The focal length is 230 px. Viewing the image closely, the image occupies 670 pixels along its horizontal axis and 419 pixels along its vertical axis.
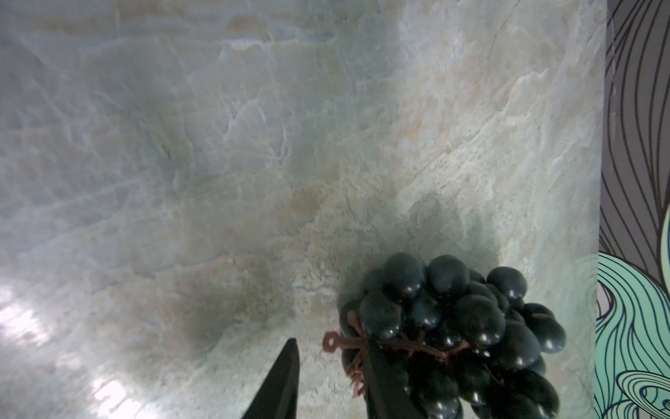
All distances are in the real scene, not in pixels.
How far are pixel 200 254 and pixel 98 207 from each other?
0.030 m

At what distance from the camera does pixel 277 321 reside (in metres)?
0.103

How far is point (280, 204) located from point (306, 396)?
91 millimetres

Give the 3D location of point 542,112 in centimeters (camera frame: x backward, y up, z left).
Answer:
(-19.6, 8.1, -17.8)

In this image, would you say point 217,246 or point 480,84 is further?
point 480,84

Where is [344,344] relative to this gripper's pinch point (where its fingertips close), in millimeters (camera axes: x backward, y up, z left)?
(0, 3, -6)

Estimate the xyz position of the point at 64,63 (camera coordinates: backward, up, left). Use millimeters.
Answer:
(-62, 38, 70)

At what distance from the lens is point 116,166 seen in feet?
0.229

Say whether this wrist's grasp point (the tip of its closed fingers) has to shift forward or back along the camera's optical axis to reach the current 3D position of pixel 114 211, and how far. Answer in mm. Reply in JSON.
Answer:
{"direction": "back", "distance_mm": 23}

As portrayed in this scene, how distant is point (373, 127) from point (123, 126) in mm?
95

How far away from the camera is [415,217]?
136 mm

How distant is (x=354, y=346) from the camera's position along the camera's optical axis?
3.75 inches

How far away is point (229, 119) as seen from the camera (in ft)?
0.271

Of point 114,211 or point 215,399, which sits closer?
point 114,211

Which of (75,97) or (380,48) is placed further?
(380,48)

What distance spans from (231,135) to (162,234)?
0.039m

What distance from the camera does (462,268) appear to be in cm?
10.6

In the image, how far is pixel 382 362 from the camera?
0.258 ft

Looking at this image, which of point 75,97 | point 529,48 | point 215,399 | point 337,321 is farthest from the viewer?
point 529,48

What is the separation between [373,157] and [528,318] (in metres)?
0.115

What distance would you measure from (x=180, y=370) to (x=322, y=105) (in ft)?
0.362

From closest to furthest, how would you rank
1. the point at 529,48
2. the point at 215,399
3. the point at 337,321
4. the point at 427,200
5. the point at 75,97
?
1. the point at 75,97
2. the point at 215,399
3. the point at 337,321
4. the point at 427,200
5. the point at 529,48

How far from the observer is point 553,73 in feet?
0.643

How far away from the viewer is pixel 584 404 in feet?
1.411

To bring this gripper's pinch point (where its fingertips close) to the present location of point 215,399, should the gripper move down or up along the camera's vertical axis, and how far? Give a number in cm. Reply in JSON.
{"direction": "down", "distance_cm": 1.8}

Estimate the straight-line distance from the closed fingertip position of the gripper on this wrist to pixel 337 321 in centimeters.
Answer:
2.5

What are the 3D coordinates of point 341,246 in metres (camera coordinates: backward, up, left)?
(-0.113, -0.014, -0.005)
